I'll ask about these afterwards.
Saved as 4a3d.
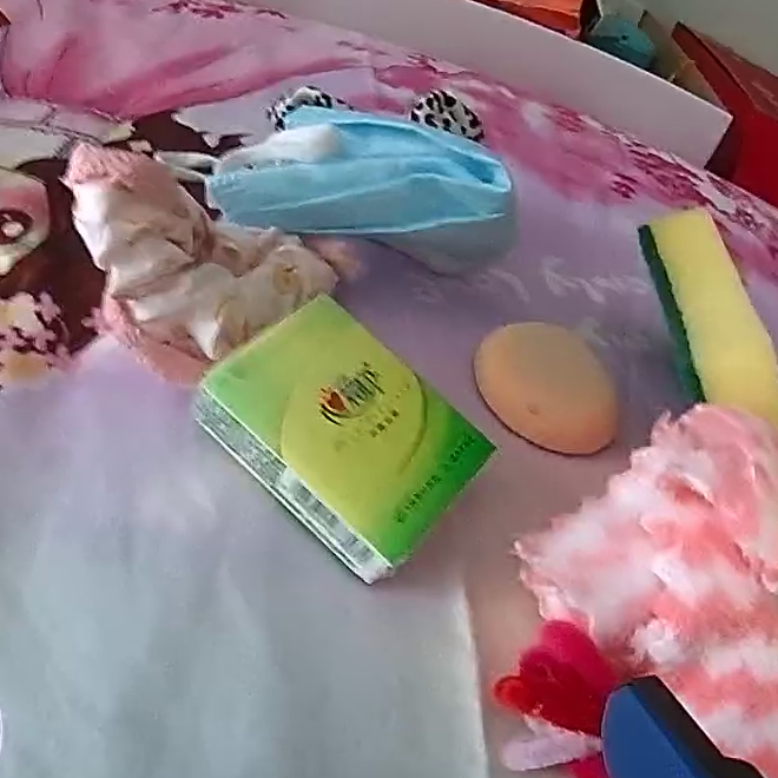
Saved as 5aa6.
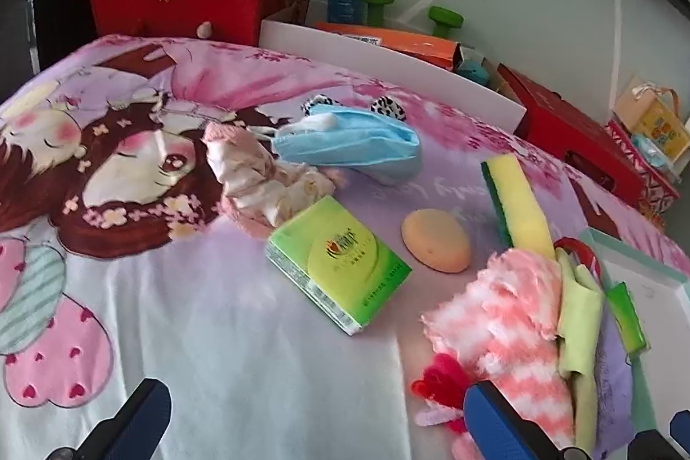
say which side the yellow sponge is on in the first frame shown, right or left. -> right
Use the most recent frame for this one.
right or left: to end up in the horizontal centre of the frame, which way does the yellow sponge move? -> left
